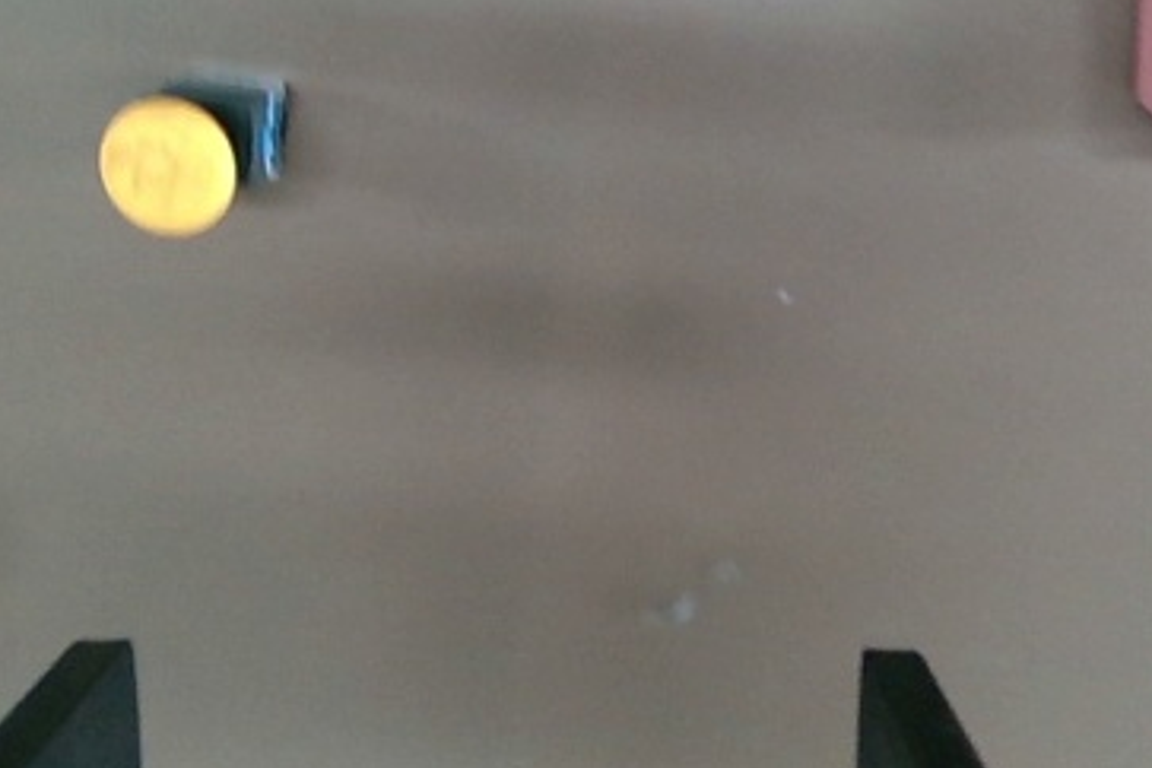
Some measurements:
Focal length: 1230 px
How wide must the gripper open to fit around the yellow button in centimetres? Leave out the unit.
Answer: 4.0
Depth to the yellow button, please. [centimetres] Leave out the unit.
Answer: 35.4
